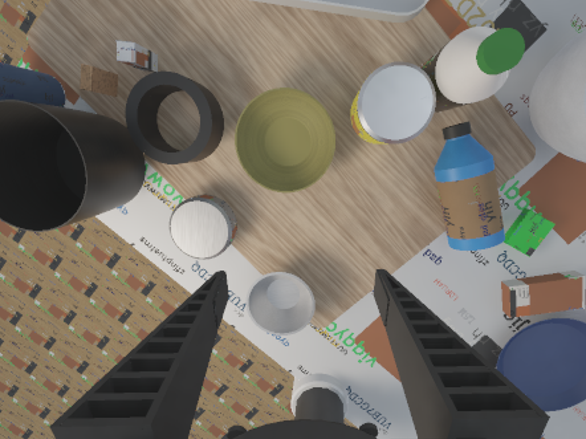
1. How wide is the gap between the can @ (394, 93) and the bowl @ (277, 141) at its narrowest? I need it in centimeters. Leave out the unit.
2.4
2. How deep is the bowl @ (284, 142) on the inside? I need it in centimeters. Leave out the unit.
3.3
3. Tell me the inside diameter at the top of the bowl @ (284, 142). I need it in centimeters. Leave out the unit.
11.8
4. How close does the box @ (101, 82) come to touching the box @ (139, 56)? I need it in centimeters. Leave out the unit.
3.2
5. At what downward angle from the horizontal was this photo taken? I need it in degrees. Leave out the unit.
76
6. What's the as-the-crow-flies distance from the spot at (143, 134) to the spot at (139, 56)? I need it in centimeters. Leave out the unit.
8.6
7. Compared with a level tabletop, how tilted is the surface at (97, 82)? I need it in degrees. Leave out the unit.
88
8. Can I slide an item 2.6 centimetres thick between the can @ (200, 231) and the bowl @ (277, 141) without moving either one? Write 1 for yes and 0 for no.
1
